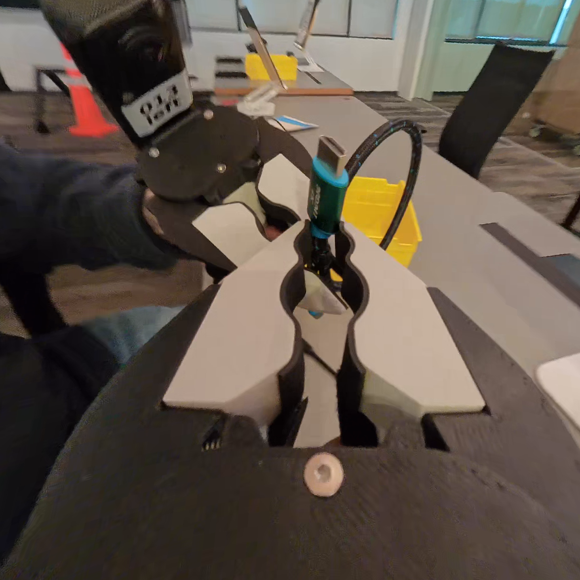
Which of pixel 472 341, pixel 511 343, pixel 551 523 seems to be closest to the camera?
pixel 551 523

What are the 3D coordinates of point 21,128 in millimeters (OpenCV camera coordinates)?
(-2515, -1565, 3159)

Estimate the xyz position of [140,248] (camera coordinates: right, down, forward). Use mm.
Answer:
(-131, -40, 301)

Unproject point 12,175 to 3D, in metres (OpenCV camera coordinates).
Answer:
(-0.260, -0.112, 0.322)

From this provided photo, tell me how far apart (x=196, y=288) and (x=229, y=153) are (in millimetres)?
1430

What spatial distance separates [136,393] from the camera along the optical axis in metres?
0.071

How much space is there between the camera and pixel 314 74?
193.0 centimetres

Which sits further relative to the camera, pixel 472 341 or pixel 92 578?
pixel 472 341

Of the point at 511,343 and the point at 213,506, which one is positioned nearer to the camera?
the point at 213,506

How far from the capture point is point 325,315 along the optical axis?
1.560ft

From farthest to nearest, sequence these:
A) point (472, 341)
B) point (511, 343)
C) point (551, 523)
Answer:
point (511, 343), point (472, 341), point (551, 523)

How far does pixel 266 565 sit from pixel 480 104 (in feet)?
4.953

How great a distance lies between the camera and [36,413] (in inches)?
11.29

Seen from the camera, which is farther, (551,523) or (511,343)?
(511,343)

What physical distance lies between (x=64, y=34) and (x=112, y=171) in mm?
231

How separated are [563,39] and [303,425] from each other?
22.757 ft

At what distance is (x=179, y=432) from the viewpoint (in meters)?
0.065

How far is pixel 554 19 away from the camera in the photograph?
402.4cm

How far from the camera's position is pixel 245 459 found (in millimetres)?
56

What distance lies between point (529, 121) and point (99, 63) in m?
4.640

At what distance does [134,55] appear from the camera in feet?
0.431

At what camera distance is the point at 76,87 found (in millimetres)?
2861

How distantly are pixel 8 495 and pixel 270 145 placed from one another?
28.4cm
